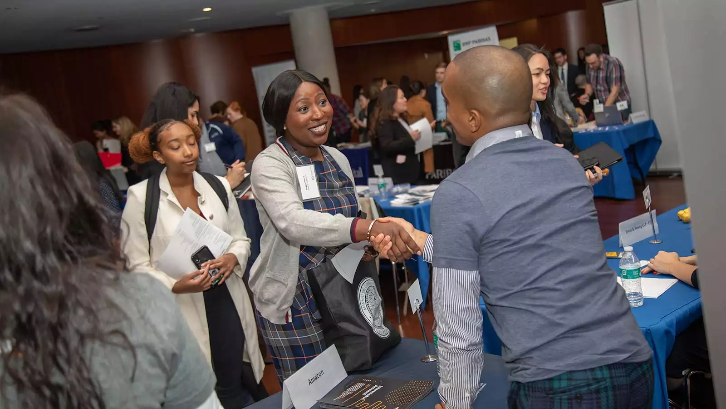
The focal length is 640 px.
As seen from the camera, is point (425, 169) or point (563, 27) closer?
point (425, 169)

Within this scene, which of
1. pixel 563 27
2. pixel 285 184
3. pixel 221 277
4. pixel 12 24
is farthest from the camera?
pixel 563 27

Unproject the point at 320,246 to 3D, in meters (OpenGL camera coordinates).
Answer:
(-0.14, -0.14, -2.07)

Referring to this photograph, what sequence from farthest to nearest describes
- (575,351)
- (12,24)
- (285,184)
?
1. (12,24)
2. (285,184)
3. (575,351)

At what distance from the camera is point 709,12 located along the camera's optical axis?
1.05 meters

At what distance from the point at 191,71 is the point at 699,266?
13429 millimetres

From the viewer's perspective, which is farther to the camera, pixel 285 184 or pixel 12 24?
pixel 12 24

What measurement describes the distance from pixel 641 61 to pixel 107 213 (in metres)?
8.48

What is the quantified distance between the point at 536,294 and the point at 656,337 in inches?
33.2

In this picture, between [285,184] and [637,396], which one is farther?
[285,184]

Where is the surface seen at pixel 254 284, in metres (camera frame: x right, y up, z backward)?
(-0.37, -0.28, -2.20)

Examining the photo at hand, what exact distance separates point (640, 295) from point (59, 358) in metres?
1.78

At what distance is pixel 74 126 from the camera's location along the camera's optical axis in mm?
12570

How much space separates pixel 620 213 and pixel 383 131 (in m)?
2.61

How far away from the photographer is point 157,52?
1327cm

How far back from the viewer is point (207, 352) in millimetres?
2682

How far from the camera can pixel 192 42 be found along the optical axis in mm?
13492

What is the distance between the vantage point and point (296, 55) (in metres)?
12.1

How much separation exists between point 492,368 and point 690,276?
82cm

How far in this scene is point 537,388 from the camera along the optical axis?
4.25 feet

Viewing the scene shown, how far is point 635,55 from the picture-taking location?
8.25m

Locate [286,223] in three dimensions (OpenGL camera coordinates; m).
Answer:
(-0.24, -0.06, -2.00)

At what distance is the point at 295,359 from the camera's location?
2.17m
